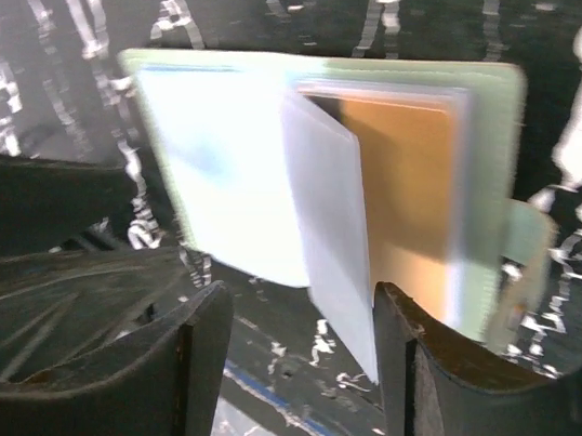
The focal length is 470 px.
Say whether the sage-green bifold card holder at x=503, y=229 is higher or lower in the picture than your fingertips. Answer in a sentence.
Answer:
In the picture, the sage-green bifold card holder at x=503, y=229 appears higher than the fingertips.
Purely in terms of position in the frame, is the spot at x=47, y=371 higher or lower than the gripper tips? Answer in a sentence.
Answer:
The spot at x=47, y=371 is lower in the frame.
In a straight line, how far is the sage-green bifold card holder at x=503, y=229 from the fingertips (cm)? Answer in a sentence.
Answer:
Distance from the claw tips to the sage-green bifold card holder at x=503, y=229 is estimated at 6.7 cm.
